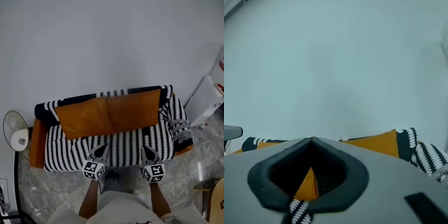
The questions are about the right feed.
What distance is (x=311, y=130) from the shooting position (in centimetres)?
77.8

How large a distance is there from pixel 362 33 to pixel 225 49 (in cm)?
190.0

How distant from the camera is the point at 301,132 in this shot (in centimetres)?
78.9

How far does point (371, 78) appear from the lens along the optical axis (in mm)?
681

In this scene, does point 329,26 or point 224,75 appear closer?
point 329,26

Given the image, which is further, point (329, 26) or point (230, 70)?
point (230, 70)

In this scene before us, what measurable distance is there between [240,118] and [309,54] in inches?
42.21

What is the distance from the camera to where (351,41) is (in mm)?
636

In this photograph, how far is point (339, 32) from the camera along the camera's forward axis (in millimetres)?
627

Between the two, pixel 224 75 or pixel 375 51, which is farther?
pixel 224 75

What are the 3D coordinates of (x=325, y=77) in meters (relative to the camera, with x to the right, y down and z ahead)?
(-0.070, -0.252, 0.699)

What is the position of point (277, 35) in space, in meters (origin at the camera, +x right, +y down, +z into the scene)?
(-0.537, -0.717, 0.656)

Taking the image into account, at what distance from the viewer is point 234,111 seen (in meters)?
0.84

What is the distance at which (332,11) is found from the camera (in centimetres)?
58.9

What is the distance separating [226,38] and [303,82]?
5.586ft

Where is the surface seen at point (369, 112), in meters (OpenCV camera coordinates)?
(0.236, 0.007, 0.723)

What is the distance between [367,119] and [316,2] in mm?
1140

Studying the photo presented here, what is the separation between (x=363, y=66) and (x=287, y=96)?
0.64 meters

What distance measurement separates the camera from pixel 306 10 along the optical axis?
0.59 meters

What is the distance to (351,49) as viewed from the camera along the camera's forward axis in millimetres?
648

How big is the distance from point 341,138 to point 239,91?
3.929 ft
